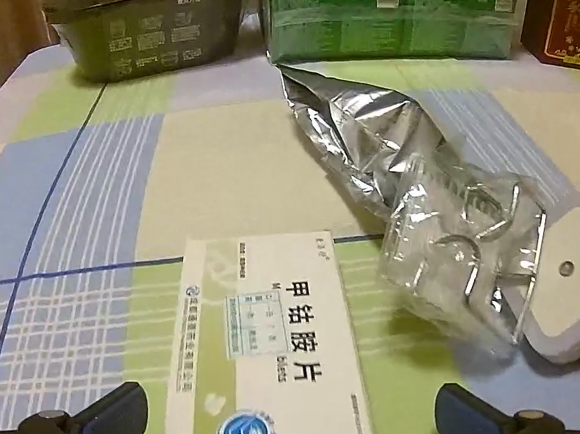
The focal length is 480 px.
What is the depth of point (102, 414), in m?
0.110
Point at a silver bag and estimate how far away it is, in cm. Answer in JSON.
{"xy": [365, 137], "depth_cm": 25.7}
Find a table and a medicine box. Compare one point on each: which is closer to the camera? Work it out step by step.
Table: at (80, 225), depth ≈ 26.2 cm
Medicine box: at (270, 365), depth ≈ 16.7 cm
Comparison: 16.7 < 26.2
Answer: medicine box
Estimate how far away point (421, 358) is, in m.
0.196
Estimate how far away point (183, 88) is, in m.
0.385
